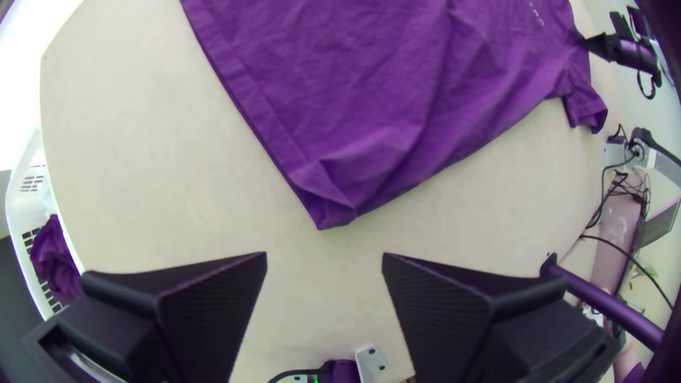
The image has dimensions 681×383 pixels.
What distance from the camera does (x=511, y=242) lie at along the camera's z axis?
236mm

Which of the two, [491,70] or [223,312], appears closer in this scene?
[223,312]

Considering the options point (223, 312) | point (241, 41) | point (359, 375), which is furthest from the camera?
point (359, 375)

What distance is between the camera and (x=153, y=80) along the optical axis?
18.1cm

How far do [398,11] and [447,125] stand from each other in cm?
12.4

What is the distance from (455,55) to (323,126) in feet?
0.52

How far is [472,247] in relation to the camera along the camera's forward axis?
0.758 ft

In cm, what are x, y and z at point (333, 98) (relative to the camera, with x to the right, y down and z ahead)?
(0.9, -8.1, 19.3)

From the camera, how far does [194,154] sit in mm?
197

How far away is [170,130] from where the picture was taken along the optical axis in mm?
191

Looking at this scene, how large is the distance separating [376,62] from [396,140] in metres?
0.07

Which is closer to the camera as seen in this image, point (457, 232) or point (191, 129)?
point (191, 129)

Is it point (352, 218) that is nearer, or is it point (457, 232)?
point (352, 218)

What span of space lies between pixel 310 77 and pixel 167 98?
13.8 centimetres

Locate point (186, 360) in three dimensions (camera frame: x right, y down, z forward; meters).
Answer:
(-0.036, 0.043, 0.045)

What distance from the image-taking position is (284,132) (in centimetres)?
19.5

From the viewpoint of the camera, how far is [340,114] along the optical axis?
19.6 cm

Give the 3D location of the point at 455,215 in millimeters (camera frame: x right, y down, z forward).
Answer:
(135, 20, 223)

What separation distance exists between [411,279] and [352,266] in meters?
0.15

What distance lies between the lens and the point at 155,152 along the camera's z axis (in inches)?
7.61

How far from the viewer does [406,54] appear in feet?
0.62

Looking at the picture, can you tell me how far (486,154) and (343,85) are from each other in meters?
0.16

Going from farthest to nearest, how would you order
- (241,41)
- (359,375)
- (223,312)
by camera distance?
(359,375) → (241,41) → (223,312)
